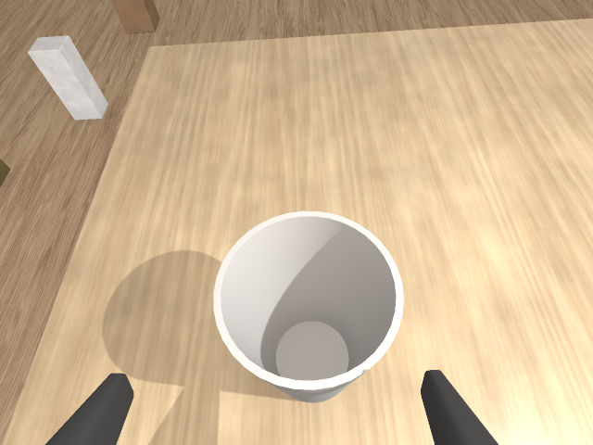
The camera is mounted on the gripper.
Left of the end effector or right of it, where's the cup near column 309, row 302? right
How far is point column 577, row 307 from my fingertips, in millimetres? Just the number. 244
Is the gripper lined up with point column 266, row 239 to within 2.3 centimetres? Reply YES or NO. YES.
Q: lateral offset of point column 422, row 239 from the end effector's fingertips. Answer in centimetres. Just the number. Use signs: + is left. -10.5
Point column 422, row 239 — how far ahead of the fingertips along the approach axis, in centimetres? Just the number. 16.8
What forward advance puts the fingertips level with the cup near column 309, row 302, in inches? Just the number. 3.9
